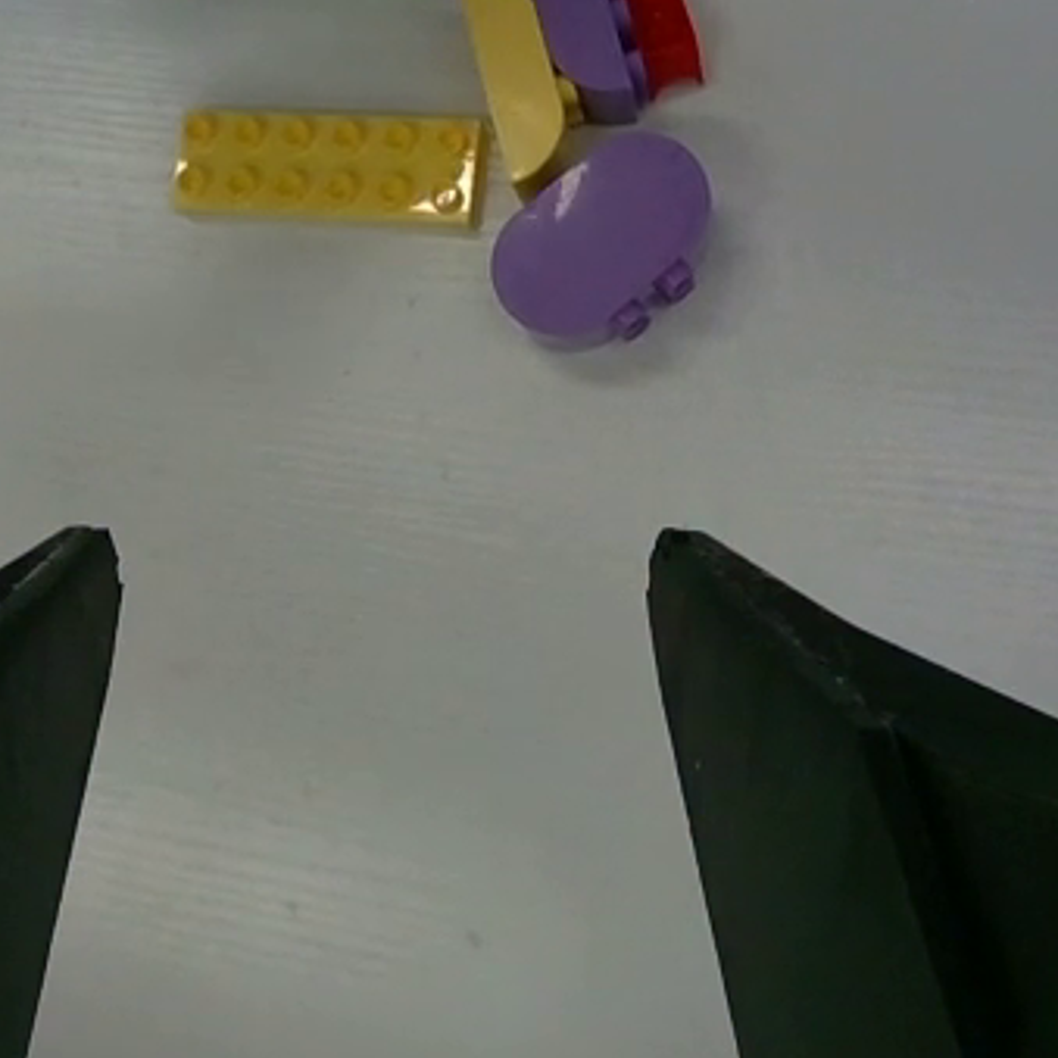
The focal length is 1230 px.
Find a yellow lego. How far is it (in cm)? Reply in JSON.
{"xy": [251, 163], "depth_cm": 37.5}
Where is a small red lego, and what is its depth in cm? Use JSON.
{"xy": [669, 39], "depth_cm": 33.7}
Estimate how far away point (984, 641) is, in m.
0.31
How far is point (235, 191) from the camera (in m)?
0.37
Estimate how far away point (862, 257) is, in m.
0.33
